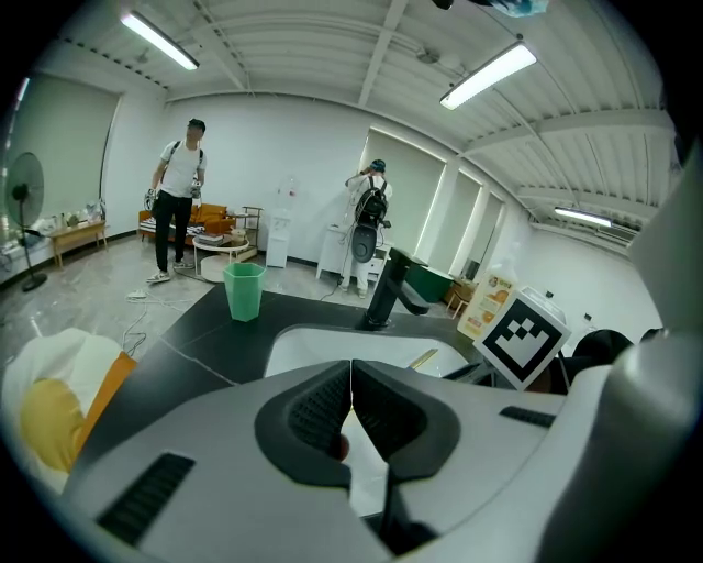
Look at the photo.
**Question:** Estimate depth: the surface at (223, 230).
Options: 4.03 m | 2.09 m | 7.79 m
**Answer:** 2.09 m

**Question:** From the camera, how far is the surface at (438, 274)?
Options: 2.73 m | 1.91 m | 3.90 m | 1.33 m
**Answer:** 2.73 m

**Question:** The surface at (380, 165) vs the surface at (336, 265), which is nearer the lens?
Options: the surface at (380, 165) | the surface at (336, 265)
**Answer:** the surface at (380, 165)

